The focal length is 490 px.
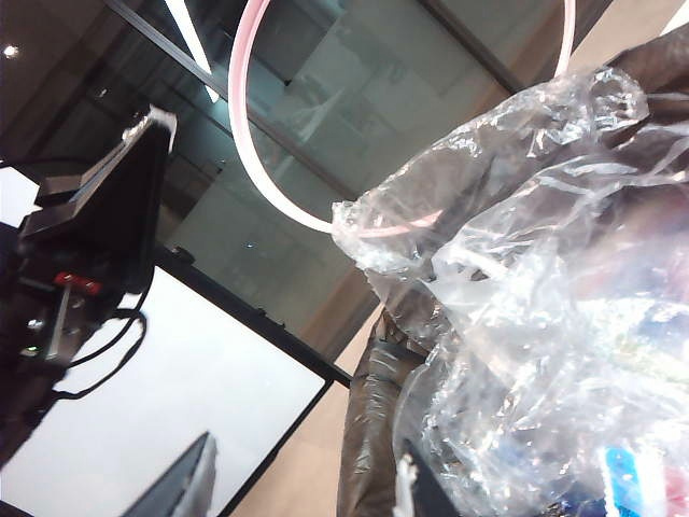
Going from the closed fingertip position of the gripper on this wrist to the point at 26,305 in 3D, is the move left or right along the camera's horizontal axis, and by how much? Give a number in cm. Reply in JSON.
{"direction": "left", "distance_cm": 15.1}

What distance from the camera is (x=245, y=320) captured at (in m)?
0.971

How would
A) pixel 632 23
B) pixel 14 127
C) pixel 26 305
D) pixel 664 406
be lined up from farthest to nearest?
pixel 14 127 > pixel 632 23 > pixel 26 305 > pixel 664 406

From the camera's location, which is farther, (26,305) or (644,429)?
(26,305)

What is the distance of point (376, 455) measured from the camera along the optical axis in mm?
200

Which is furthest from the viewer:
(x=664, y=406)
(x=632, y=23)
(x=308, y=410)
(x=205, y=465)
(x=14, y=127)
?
(x=14, y=127)

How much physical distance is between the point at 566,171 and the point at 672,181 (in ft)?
0.112

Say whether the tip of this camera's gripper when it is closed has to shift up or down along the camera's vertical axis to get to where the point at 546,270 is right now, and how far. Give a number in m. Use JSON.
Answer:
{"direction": "up", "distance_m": 0.032}

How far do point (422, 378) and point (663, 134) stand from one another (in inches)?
5.36

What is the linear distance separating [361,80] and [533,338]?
2.747 m

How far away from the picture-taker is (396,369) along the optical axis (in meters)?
0.240

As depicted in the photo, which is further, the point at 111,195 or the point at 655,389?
the point at 111,195

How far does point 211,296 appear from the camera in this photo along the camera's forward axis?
95.1cm

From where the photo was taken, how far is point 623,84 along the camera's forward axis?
0.178 m

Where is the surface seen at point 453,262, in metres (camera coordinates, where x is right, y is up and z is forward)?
(0.042, -0.002, 0.199)

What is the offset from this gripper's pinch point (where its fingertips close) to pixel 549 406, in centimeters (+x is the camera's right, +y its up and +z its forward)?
(8.0, -1.6, 8.1)

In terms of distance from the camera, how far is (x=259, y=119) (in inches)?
105.54

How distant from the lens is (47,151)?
2.937 metres

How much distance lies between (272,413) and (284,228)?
1.847 metres

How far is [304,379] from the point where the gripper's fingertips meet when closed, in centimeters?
93.8

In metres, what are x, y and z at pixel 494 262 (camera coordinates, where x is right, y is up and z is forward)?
(0.055, -0.002, 0.187)

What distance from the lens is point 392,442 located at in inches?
8.12

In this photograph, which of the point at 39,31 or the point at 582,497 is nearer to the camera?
the point at 582,497

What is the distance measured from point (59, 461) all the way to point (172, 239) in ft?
6.296

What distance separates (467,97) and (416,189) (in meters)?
2.916

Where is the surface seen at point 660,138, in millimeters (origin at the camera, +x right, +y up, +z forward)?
(102, 39, 162)

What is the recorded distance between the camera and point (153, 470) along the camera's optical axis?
3.292 feet
